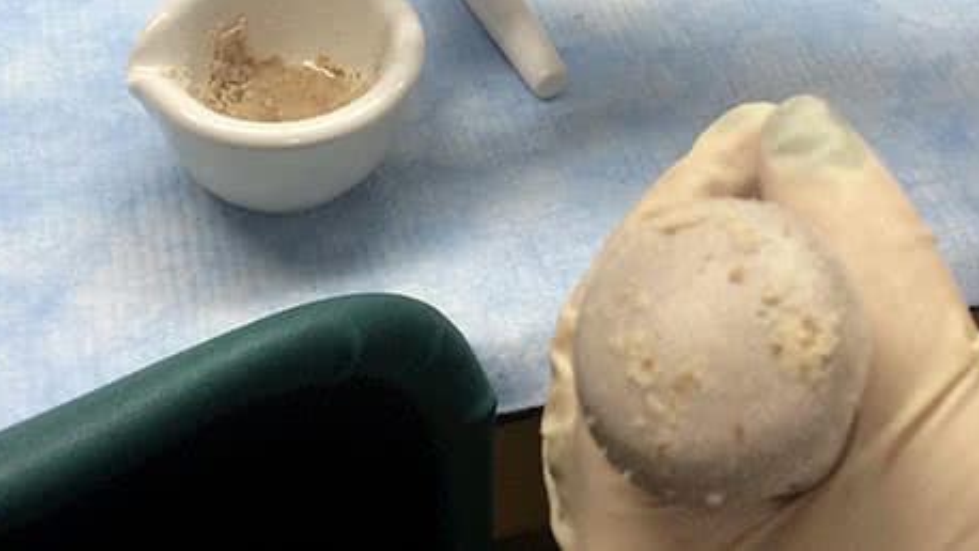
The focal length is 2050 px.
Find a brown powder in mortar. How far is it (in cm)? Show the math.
Pixel: (272, 82)
Opposite edges: (208, 73), (360, 95)
Span in pixels = √((360 − 208)² + (95 − 73)²) = 154 px
Physical span ≈ 3.9 cm
Distance from the camera = focal length × physical span / span in pixels = 2050 × 3.9 / 154 = 51.9 cm
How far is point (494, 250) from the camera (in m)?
0.514
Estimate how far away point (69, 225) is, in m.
0.515
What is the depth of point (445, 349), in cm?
48.0
